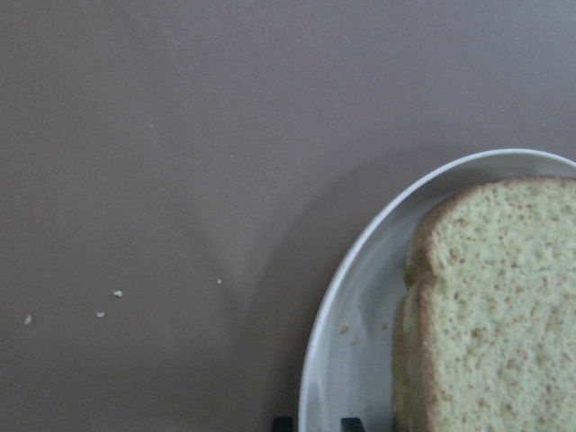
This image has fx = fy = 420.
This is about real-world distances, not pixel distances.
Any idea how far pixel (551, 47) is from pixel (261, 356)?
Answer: Approximately 0.215 metres
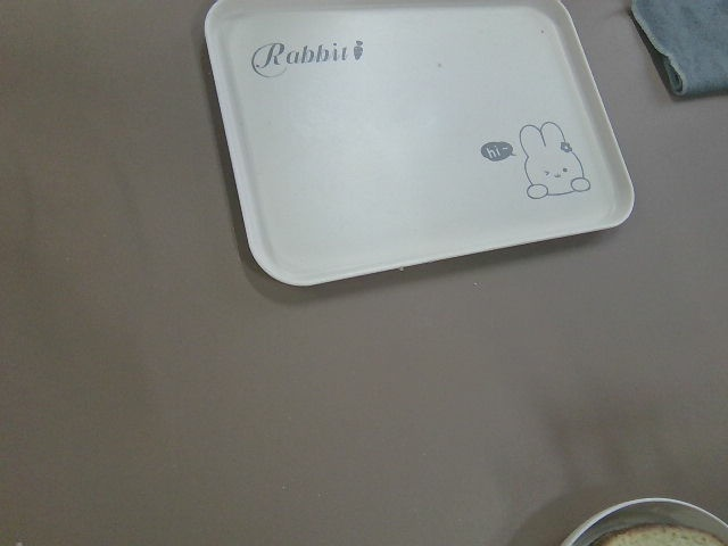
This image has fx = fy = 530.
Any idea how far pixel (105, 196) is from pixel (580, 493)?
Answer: Approximately 0.371 metres
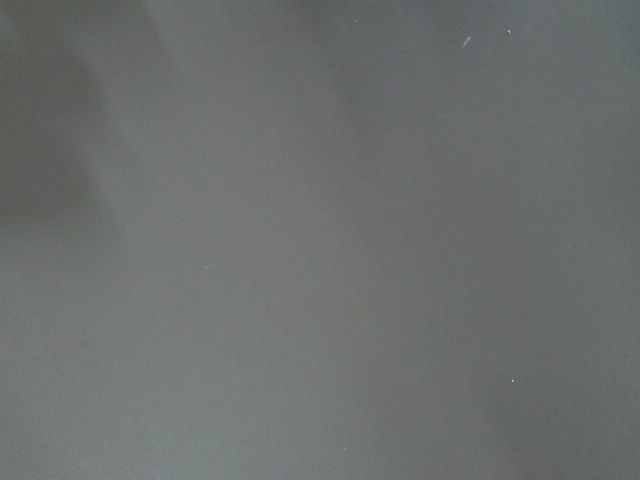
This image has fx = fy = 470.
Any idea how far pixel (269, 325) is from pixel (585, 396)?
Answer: Approximately 0.241 metres
